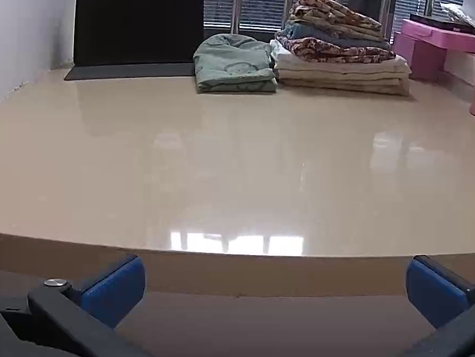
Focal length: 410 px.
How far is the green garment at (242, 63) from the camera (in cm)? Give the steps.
Real size ≈ 14.2 cm
Edge pixels: (195, 63), (270, 63)
Size in the image = 270 − 195 = 75 px
Distance from the camera = focal length × real size / size in the image = 410 × 14.2 / 75 = 77.6 cm
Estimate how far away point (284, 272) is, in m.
0.305
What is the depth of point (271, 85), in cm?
71.2
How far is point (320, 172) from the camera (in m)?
0.440
